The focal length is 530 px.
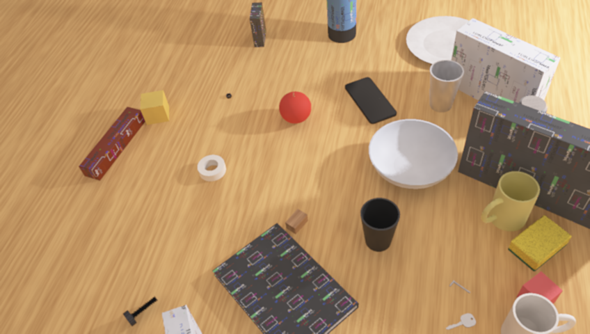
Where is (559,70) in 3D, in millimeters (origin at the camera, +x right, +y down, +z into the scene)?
(637, -232, 1283)

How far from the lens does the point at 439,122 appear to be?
1.21m

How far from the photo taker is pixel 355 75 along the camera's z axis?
1.33m

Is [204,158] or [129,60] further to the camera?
[129,60]

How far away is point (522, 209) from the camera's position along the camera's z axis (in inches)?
37.80

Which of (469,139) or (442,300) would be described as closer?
(442,300)

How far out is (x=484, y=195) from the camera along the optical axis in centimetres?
107.2

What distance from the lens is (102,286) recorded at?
101.3 cm

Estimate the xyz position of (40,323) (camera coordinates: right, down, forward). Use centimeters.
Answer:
(-46.7, 28.7, 97.5)

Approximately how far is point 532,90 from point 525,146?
209 mm

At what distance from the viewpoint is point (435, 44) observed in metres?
1.38

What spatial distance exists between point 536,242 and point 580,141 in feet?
0.64

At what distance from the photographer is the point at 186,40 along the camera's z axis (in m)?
1.48

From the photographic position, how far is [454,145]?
1094mm

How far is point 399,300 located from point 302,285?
0.17 metres

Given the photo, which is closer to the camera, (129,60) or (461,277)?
(461,277)

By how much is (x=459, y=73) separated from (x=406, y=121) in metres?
0.17
